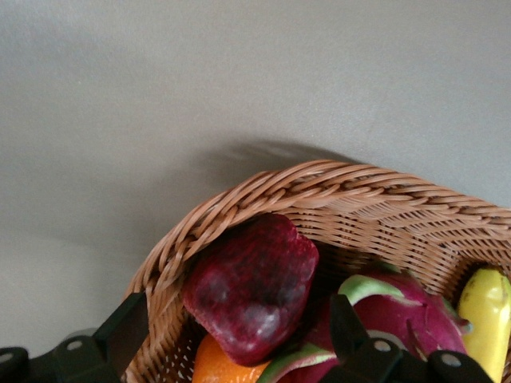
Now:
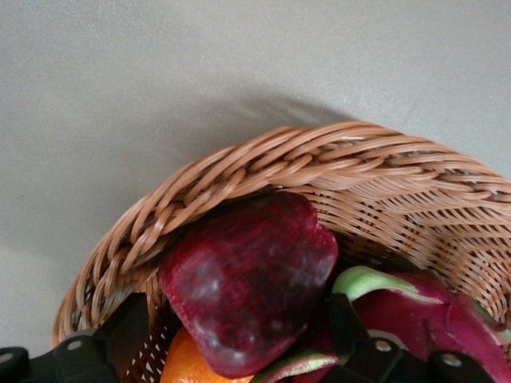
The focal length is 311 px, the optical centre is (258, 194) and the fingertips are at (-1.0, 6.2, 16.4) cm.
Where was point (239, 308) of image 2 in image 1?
[245, 310]
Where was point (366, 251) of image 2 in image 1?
[350, 254]
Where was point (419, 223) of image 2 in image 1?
[391, 226]
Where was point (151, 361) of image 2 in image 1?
[182, 370]
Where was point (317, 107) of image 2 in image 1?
[290, 144]
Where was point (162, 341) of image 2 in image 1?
[189, 352]
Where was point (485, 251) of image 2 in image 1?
[451, 242]
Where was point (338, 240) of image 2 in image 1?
[320, 247]
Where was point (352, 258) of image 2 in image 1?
[340, 261]
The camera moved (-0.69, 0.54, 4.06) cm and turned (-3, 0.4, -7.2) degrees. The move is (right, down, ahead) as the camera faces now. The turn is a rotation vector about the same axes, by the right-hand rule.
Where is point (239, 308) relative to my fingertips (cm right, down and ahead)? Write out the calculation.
Same point in image 1: (245, 310)
Lens distortion: small
Without the rotation = (245, 310) rotated by (3, -0.4, 7.2) degrees = (230, 289)
Shift in y = 289 - 308 = -19 px
Pixels from centre = 289 - 194 = 95 px
Depth = (focal length * move down - pixels from centre * move ahead) / shift = (311 * 0.54 - 95 * 4.06) / (-19) = (167.94 - 385.7) / (-19) = -217.76 / (-19) = 11.5 cm
Right of the camera = (x - centre x) * depth / focal length = (239 - 258) * 11.5 / 311 = -0.7 cm
Down from the camera = (y - centre y) * depth / focal length = (308 - 194) * 11.5 / 311 = 4.2 cm
Offset = (right, down, depth) - fingertips = (-0.7, 4.2, 11.5) - (-1.0, 6.2, 16.4) = (0.3, -2.0, -4.9) cm
Between the fingers? no
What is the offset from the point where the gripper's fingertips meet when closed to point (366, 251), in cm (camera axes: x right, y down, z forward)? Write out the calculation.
Same point in image 1: (350, 254)
Lens distortion: small
Without the rotation = (350, 254) rotated by (3, -0.4, 7.2) degrees = (340, 248)
Shift in x = 340 - 366 = -26 px
Pixels from centre = 340 - 258 = 82 px
Depth = (focal length * move right - pixels from centre * move ahead) / shift = (311 * (-0.69) - 82 * 4.06) / (-26) = (-214.59 - 332.92) / (-26) = -547.51 / (-26) = 21.1 cm
Right of the camera = (x - centre x) * depth / focal length = (366 - 258) * 21.1 / 311 = 7.3 cm
Down from the camera = (y - centre y) * depth / focal length = (251 - 194) * 21.1 / 311 = 3.9 cm
Offset = (right, down, depth) - fingertips = (7.3, 3.9, 21.1) - (-1.0, 6.2, 16.4) = (8.3, -2.3, 4.7) cm
Between the fingers? no
